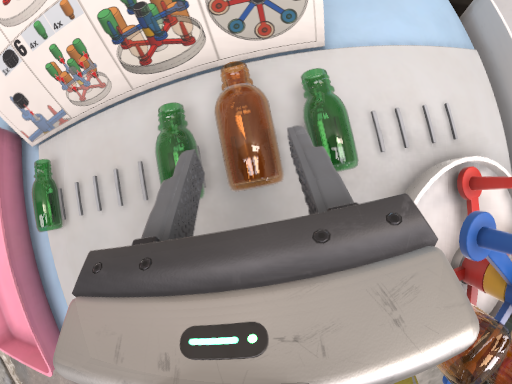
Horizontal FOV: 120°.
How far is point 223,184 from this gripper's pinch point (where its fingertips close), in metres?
0.077

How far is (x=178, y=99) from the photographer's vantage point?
0.739 feet

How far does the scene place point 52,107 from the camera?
216mm

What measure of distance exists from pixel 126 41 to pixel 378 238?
25.2 centimetres

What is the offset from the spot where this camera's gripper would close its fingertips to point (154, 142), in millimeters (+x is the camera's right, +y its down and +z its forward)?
(-94, -24, 78)

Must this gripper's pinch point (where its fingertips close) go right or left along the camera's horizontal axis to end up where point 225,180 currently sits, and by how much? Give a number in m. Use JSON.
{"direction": "left", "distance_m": 0.020}

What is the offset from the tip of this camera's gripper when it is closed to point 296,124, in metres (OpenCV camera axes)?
(0.044, -0.036, 0.064)

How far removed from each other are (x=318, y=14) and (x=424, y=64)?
0.130 m

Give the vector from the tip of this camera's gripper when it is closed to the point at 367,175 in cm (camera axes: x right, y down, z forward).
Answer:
(11.0, 1.0, 5.8)

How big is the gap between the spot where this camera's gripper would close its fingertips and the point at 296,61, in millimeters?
129

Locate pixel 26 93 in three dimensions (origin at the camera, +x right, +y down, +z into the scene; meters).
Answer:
(-0.277, -0.119, 0.185)

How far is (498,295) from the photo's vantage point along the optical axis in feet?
0.380

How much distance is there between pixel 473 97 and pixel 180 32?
1.077ft

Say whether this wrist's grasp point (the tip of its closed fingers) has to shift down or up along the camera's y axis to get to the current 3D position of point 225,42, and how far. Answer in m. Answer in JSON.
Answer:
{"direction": "up", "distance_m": 0.118}

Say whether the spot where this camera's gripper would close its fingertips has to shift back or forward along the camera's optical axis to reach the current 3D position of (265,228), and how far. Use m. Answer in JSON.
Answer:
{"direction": "back", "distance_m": 0.084}

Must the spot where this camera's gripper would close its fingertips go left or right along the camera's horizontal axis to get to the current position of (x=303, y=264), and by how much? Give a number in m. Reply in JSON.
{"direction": "right", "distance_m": 0.019}

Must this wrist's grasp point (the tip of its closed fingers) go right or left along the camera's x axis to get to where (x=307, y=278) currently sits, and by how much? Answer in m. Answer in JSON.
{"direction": "right", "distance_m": 0.020}

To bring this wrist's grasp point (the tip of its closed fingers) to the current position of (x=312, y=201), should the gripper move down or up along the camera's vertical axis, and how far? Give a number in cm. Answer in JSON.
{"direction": "down", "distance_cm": 2.9}

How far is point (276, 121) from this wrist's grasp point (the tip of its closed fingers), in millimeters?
81

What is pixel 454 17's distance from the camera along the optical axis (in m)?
0.198
